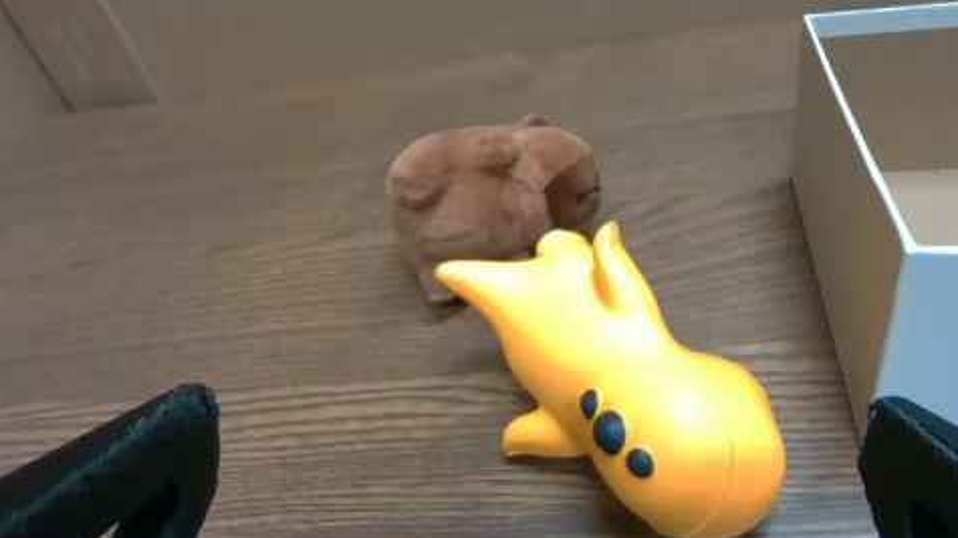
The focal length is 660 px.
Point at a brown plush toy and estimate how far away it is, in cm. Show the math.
Pixel: (493, 184)
Endpoints: (398, 240), (577, 139)
Size in the image = √((577 − 398)² + (240 − 139)²) = 206 px
Real size ≈ 10.5 cm
Distance = focal length × real size / size in the image = 660 × 10.5 / 206 = 33.6 cm
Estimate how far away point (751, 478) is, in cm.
19.9
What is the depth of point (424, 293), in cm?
36.2
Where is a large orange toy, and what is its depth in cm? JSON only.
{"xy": [654, 408], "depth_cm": 20.4}
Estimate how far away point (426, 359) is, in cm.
32.0
